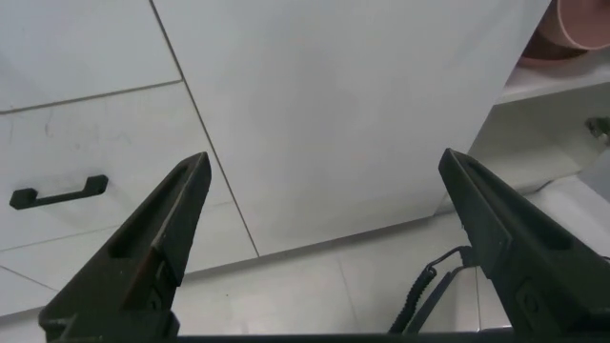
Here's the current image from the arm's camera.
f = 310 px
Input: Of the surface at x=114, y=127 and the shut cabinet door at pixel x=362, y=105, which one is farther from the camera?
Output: The shut cabinet door at pixel x=362, y=105.
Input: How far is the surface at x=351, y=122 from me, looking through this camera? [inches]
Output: 15.5 in.
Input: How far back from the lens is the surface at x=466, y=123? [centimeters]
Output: 45.6 cm.
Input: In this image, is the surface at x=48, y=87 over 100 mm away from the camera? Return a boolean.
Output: True
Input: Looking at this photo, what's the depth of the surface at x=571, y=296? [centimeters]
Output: 6.5 cm.
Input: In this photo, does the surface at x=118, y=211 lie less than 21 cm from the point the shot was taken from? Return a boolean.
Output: False
